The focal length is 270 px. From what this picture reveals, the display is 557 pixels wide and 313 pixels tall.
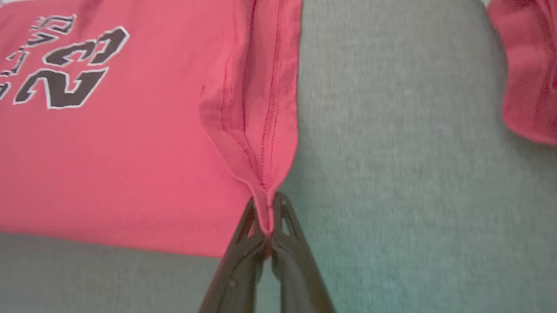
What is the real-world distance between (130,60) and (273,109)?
129 millimetres

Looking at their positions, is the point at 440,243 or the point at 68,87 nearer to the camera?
the point at 440,243

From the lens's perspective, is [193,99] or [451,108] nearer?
[451,108]

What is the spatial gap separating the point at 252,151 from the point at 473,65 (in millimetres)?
139

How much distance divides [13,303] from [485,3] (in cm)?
38.1

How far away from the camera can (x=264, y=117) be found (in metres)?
0.17

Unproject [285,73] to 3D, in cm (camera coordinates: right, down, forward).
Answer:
(0.4, -5.4, 18.3)

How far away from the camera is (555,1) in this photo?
0.13 metres

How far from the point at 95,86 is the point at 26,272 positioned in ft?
0.49

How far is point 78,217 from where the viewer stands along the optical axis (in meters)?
0.16

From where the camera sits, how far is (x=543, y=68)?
5.19 inches

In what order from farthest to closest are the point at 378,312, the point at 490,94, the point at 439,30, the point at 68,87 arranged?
the point at 68,87 → the point at 439,30 → the point at 490,94 → the point at 378,312

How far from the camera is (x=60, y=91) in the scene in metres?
0.21

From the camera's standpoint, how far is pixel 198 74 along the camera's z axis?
193 millimetres

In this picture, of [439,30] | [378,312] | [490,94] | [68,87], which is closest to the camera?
[378,312]

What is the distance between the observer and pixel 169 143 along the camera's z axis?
0.17 meters

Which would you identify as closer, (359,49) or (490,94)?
(490,94)

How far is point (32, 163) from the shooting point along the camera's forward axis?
0.592ft

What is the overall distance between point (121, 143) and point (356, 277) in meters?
0.17

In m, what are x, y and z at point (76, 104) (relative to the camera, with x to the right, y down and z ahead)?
(-0.153, -0.039, 0.198)

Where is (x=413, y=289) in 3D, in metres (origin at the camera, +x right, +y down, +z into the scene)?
(0.068, 0.066, 0.132)

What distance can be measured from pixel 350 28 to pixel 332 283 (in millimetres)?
164

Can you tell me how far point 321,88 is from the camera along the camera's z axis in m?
0.18
